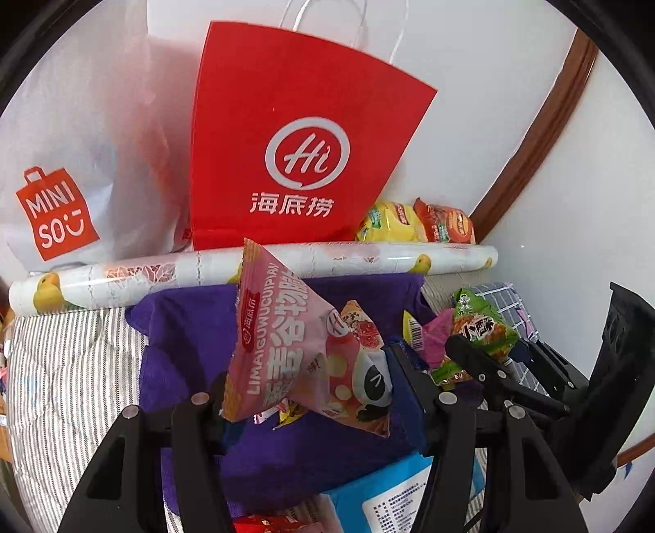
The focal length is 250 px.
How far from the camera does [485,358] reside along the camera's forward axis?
131 mm

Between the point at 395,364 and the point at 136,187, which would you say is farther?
the point at 136,187

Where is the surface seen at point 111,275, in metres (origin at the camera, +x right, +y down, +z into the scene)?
(-0.205, -0.009, 0.180)

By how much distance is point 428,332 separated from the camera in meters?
0.262

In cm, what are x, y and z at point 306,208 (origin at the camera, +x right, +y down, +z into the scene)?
(-1.9, -8.8, 28.1)

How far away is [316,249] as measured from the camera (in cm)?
28.2

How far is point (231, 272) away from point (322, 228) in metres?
0.133

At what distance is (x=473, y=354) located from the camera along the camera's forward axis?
137 mm

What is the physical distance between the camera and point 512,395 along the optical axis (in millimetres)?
104

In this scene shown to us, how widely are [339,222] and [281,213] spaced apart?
7.9 cm

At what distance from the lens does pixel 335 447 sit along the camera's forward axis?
0.664 ft

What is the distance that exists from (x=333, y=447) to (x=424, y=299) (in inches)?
8.92

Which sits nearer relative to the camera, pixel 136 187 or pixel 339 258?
pixel 136 187

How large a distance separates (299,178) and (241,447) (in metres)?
0.263

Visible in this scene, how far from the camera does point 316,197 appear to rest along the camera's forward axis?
271 millimetres

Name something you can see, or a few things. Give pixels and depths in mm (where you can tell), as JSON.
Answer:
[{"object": "red paper bag", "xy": [287, 143], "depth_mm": 204}, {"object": "white Miniso bag", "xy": [62, 184]}, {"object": "pink snack packet", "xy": [295, 340], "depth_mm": 84}, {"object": "blue-white pack", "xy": [389, 492], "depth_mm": 139}, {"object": "purple cloth", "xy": [188, 336], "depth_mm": 222}]

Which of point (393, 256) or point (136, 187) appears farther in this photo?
point (393, 256)

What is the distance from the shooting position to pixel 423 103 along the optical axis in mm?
197
